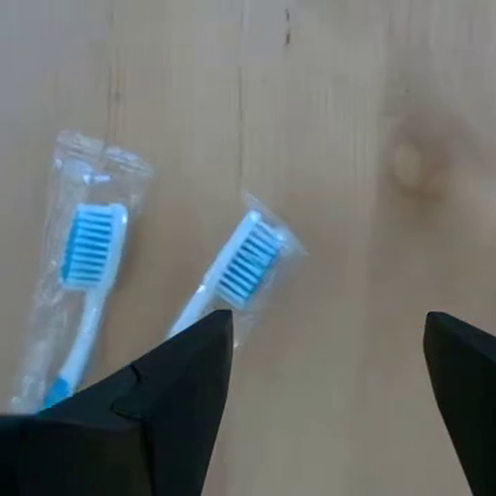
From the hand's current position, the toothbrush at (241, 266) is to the left.
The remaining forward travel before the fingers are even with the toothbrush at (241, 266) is 1.6 inches.
